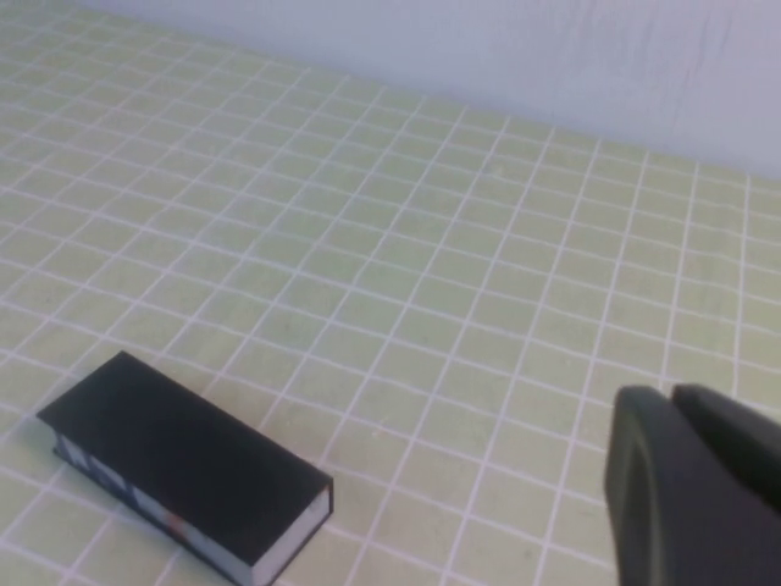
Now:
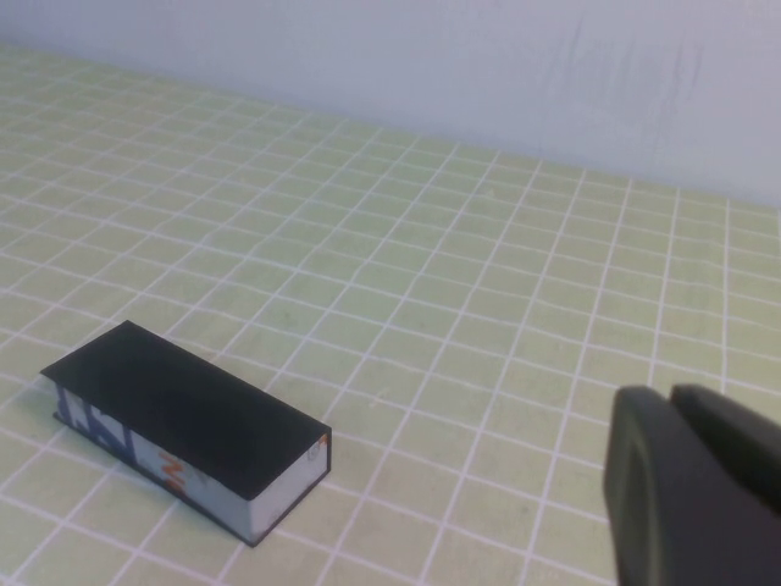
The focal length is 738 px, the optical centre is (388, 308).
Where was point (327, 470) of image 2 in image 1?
[330, 512]
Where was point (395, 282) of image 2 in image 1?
[398, 285]
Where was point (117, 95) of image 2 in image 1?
[104, 51]
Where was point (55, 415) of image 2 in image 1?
[54, 451]
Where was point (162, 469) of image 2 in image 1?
[165, 518]
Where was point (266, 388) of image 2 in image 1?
[267, 418]
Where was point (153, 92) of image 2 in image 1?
[141, 45]
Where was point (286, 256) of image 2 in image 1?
[285, 254]
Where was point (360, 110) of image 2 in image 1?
[361, 72]
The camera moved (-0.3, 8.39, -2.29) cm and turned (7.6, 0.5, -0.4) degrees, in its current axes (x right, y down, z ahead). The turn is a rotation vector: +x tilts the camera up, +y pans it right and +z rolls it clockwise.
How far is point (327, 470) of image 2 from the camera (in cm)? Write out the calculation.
In image 1: (330, 512)
Lens distortion: small
Corrected for the turn = (330, 512) rotated by (-7.6, -0.5, 0.4) degrees = (319, 622)
Shift in y = 622 - 470 = 152 px
Pixels from centre = 622 - 308 = 314 px
Depth = (focal length × move down - pixels from centre × move ahead) / shift = (738 × 8.39 - 314 × (-2.29)) / 152 = (6191.82 - (-719.06)) / 152 = 6910.88 / 152 = 45.5 cm
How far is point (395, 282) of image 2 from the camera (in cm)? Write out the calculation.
In image 1: (398, 285)
Lens distortion: small
Corrected for the turn = (398, 285) rotated by (-7.6, -0.5, 0.4) degrees = (391, 383)
Shift in y = 383 - 282 = 101 px
Pixels from centre = 383 - 308 = 75 px
Depth = (focal length × move down - pixels from centre × move ahead) / shift = (738 × 8.39 - 75 × (-2.29)) / 101 = (6191.82 - (-171.75)) / 101 = 6363.57 / 101 = 63.0 cm
